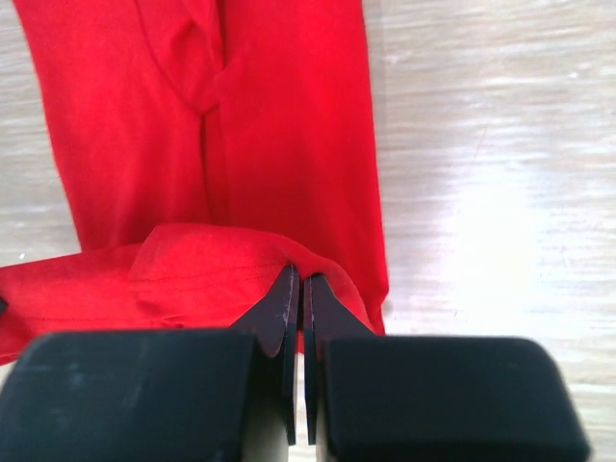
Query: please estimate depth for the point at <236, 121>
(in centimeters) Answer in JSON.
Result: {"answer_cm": 24.7}
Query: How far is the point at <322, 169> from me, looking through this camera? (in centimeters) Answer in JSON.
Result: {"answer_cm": 24.2}
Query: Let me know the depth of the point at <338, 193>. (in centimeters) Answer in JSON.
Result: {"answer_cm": 24.4}
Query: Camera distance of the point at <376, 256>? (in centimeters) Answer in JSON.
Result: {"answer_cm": 25.0}
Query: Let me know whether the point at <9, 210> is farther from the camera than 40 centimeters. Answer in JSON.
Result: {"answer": false}
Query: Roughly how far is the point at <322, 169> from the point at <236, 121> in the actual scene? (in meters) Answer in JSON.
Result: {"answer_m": 0.066}
